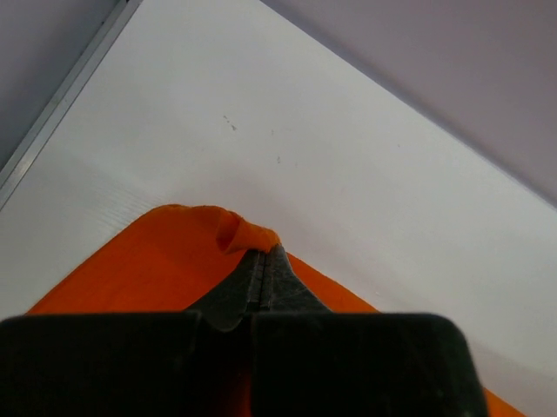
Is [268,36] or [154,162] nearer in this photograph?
[154,162]

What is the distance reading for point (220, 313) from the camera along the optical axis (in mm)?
76

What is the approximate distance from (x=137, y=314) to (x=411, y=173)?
38.0 cm

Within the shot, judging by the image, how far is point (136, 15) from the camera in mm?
303

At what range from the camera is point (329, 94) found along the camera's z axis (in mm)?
355

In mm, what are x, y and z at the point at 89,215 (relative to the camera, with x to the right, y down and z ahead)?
(-163, 1, 287)

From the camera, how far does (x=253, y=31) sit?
0.336 m

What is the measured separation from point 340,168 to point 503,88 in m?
0.164

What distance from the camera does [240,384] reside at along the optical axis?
61 mm

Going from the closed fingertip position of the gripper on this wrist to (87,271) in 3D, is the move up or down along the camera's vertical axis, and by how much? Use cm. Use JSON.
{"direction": "down", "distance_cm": 3.2}

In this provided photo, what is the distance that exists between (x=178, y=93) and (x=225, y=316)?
0.286 metres

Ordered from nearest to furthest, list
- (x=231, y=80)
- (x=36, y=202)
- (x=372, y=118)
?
(x=36, y=202)
(x=231, y=80)
(x=372, y=118)

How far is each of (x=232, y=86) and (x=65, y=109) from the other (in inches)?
5.76

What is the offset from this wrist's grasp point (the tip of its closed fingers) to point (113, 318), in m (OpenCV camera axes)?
(-0.011, -0.006, -0.115)

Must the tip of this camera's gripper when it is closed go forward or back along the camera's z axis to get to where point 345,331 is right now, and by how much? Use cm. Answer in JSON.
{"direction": "back", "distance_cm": 11.7}

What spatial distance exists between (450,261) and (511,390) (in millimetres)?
176

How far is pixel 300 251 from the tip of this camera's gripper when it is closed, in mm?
190

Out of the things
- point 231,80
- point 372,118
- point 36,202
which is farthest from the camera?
point 372,118

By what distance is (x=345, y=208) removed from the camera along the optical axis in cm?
35.3

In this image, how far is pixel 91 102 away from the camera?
29.1 centimetres

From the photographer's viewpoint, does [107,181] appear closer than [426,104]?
Yes

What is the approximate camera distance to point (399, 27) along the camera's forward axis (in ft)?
0.996

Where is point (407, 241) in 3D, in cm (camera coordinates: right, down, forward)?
(13.8, 3.1, 37.0)

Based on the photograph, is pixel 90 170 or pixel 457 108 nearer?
pixel 90 170

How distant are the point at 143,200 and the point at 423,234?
29.2 cm

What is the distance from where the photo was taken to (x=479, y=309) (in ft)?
1.287

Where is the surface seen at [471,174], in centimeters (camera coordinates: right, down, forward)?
(22.4, -4.6, 39.8)
